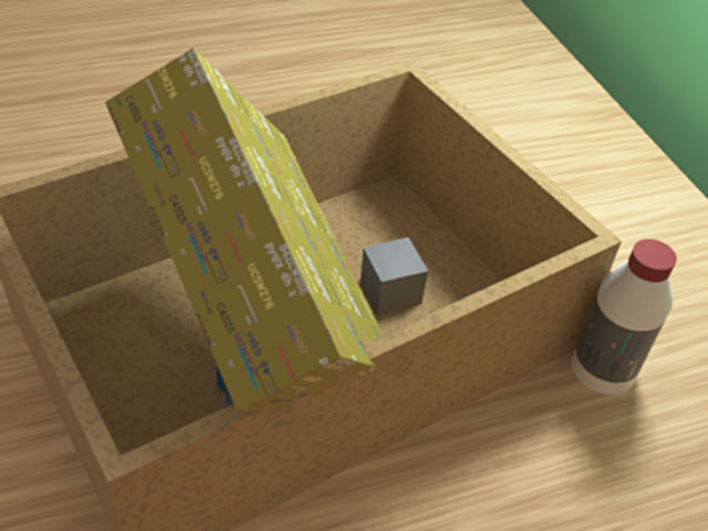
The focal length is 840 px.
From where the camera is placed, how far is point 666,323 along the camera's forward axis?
71.1cm

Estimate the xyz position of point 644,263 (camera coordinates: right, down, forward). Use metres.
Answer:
(0.197, -0.001, 0.573)

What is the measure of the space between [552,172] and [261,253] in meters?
0.46

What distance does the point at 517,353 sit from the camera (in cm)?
62.7

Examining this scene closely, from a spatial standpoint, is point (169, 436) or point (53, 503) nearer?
point (169, 436)

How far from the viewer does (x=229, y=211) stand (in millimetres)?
475

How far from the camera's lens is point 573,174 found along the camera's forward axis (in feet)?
2.77

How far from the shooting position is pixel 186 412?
61.7 cm

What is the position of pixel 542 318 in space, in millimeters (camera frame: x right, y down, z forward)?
(137, 38, 612)

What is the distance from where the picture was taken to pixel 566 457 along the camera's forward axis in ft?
2.01

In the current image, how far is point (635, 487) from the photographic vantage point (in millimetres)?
600

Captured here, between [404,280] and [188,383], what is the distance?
0.19 metres

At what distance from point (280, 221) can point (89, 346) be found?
0.835ft

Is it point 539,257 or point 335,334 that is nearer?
point 335,334

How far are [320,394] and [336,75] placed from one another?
519mm

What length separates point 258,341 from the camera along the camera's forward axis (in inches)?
17.99

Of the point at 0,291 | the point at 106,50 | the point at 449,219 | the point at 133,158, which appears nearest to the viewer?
the point at 133,158

